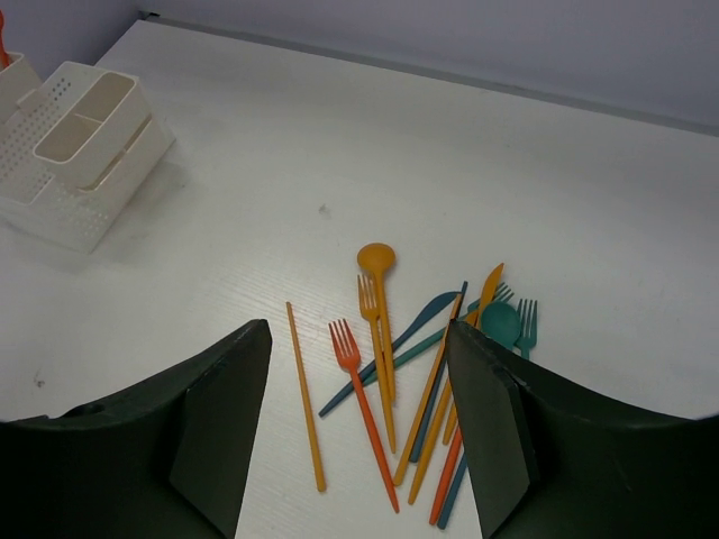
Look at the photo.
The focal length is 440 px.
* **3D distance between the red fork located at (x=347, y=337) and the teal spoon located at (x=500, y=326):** 150 mm
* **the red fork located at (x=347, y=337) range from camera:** 442 mm
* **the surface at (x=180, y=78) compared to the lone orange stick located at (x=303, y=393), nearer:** The lone orange stick located at (x=303, y=393)
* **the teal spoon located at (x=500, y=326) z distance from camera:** 430 mm
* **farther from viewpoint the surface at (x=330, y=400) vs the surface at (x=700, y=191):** The surface at (x=700, y=191)
